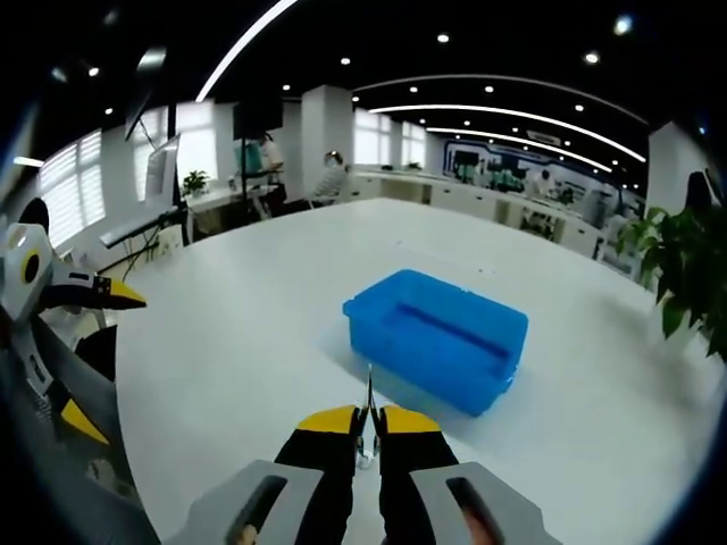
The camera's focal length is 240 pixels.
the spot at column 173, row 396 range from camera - 0.17m
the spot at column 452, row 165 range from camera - 4.76m
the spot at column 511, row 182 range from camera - 3.83m
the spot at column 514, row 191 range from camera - 3.83m
